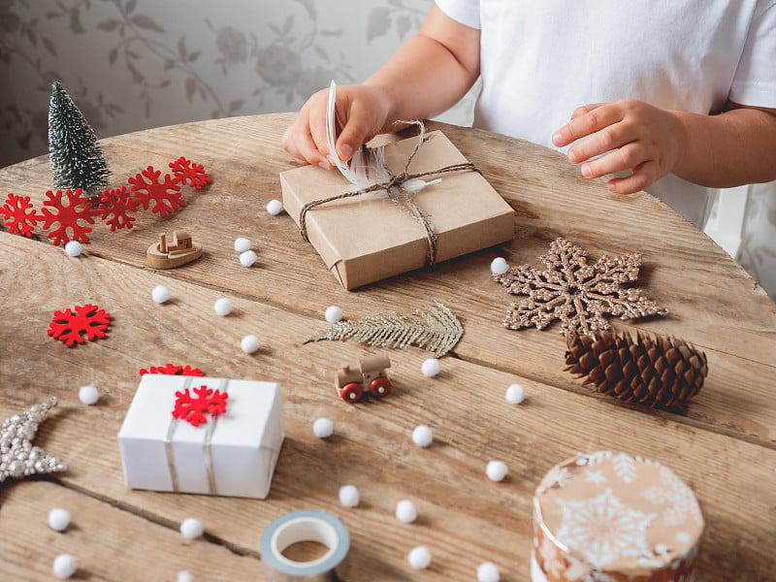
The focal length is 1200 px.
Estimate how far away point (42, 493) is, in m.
0.74
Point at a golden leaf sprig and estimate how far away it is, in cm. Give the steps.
Location: (400, 330)
Edge pixels: (303, 341), (462, 328)
Span in pixels = sqrt((462 - 303)^2 + (341 - 328)^2) = 160 px
True span ≈ 11.4 cm
Distance = focal length * true span / span in pixels = 1200 * 11.4 / 160 = 85.5 cm
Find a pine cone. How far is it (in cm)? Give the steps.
Location: (638, 368)
Edge pixels: (565, 353), (702, 379)
Span in pixels = sqrt((702 - 565)^2 + (379 - 353)^2) = 139 px
True span ≈ 9.2 cm
Distance = focal length * true span / span in pixels = 1200 * 9.2 / 139 = 79.4 cm
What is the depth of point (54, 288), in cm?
89.1
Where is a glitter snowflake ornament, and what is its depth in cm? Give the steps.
Location: (576, 291)
Edge pixels: (493, 279), (667, 310)
Span in pixels = sqrt((667 - 493)^2 + (310 - 279)^2) = 177 px
True span ≈ 13.1 cm
Distance = focal length * true span / span in pixels = 1200 * 13.1 / 177 = 88.8 cm
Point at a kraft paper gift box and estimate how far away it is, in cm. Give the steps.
Location: (393, 228)
Edge pixels: (296, 222), (509, 207)
Span in pixels = sqrt((509 - 296)^2 + (222 - 207)^2) = 214 px
True span ≈ 16.3 cm
Distance = focal length * true span / span in pixels = 1200 * 16.3 / 214 = 91.4 cm
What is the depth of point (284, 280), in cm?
90.7
